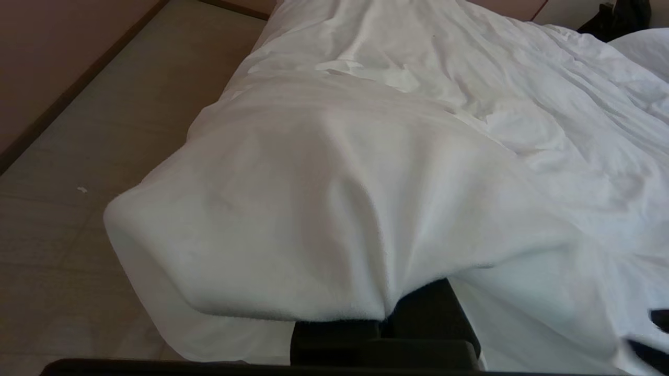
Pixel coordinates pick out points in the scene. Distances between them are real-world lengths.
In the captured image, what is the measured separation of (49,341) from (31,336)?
0.039 m

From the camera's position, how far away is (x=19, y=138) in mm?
1030

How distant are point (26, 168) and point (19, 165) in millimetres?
24

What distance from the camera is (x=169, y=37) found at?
1.749m

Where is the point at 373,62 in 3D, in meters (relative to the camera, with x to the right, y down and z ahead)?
(0.083, -0.280, 0.730)

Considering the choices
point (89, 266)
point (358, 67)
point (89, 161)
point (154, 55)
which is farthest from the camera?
point (154, 55)

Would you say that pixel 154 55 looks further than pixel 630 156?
Yes

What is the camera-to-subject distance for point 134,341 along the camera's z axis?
802mm

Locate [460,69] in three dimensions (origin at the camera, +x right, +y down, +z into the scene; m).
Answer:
(0.326, -0.321, 0.880)

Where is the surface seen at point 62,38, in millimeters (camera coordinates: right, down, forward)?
(-934, -529, 1155)

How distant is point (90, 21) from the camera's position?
4.248 ft

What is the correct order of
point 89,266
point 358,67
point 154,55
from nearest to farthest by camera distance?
point 358,67 < point 89,266 < point 154,55

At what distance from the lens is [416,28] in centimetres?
101.8

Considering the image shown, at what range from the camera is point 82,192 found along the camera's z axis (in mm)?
1025

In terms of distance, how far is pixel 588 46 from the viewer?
1.570 metres

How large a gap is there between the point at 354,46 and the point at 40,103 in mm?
1060

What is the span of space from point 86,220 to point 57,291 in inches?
8.65

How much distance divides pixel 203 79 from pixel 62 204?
86.0 cm

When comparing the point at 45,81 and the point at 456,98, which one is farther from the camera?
the point at 45,81

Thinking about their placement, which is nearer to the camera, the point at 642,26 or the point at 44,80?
the point at 44,80

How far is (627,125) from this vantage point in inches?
39.99

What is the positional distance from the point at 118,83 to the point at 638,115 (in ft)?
6.324

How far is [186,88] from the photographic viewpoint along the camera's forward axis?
1.515 meters
